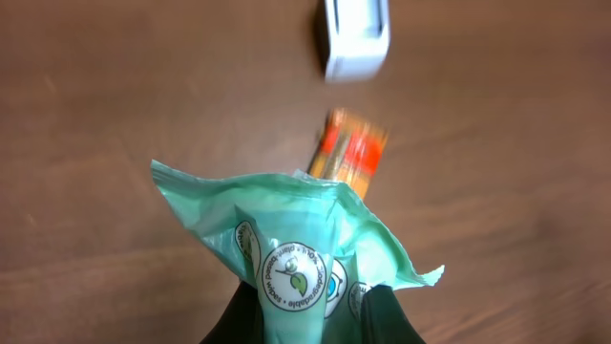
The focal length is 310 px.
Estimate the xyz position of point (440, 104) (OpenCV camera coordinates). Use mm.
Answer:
(220, -113, 508)

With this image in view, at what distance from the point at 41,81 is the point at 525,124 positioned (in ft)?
2.402

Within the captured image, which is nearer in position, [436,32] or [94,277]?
[94,277]

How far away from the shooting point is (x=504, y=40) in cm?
57.2

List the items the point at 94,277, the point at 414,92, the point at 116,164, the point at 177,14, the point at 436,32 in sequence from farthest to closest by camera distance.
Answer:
the point at 436,32, the point at 414,92, the point at 177,14, the point at 116,164, the point at 94,277

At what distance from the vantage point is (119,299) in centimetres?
35.1

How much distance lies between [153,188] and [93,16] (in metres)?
0.247

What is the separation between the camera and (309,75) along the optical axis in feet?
1.520

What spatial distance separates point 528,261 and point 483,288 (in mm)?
97

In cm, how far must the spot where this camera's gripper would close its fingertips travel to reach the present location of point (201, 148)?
34.6

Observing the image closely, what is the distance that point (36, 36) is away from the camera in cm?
38.7

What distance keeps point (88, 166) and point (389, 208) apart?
395 millimetres

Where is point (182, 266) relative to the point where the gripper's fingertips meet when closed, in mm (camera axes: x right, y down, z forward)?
(-149, 78, 277)

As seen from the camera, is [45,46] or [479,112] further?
[479,112]

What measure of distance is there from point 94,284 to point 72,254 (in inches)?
1.66

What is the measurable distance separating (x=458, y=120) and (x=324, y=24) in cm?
26.9

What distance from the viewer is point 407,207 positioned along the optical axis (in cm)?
45.6

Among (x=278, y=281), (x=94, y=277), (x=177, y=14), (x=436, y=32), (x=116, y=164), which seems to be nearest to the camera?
(x=278, y=281)

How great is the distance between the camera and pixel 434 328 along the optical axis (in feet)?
1.406

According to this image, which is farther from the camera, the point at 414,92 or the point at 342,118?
the point at 414,92

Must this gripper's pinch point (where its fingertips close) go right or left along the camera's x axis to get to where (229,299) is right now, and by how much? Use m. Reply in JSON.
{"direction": "left", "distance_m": 0.094}

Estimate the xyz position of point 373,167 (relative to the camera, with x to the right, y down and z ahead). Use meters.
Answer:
(0.094, -0.008, 0.437)

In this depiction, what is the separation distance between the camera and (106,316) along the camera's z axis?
0.344 meters

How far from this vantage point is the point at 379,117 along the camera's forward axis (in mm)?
477

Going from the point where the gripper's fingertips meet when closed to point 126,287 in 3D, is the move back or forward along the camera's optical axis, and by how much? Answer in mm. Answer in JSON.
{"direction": "forward", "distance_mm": 260}

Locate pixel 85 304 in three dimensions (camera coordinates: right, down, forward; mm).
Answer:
(-247, 146, 342)

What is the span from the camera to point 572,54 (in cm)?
60.7
